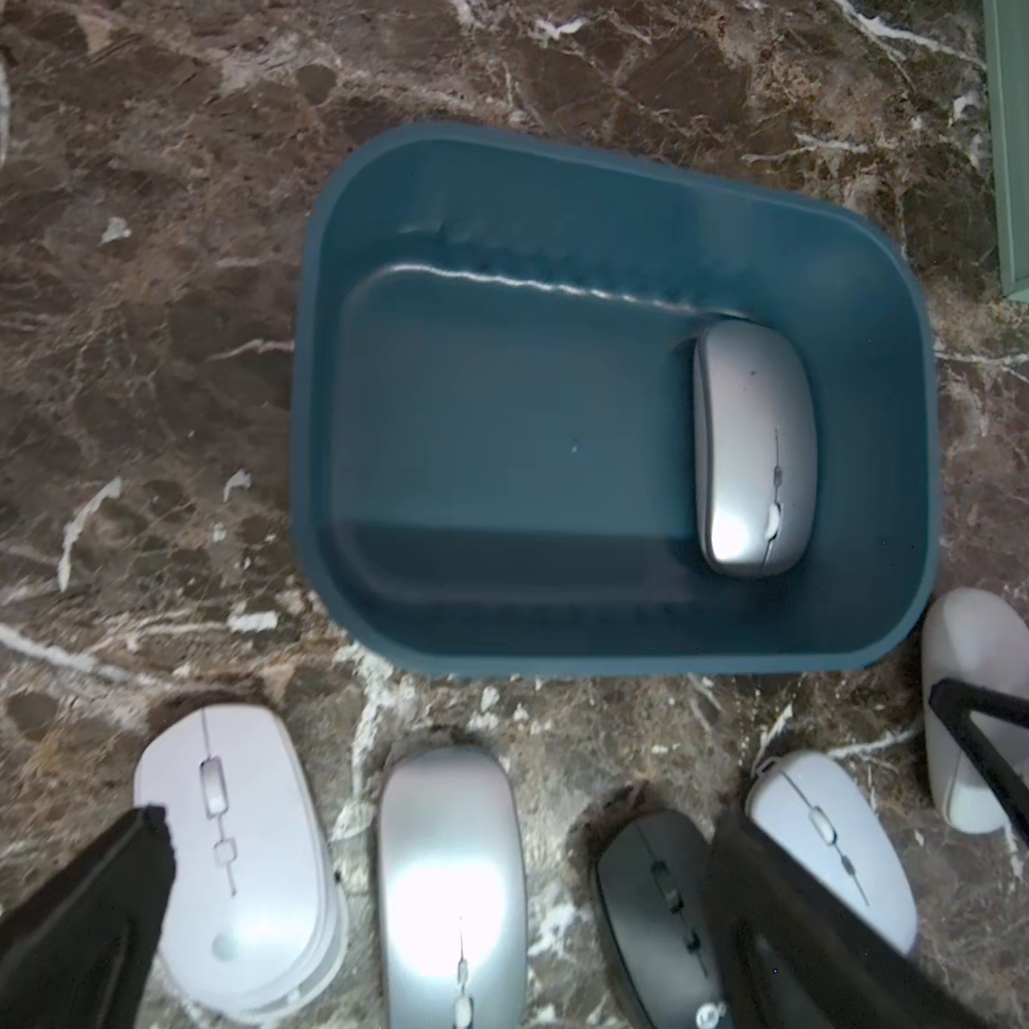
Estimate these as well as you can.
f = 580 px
Input: What would a ruler say the silver mouse located at (752, 394) is, lengthwise in centimetres? Round it. Leave out the unit.
Output: 11
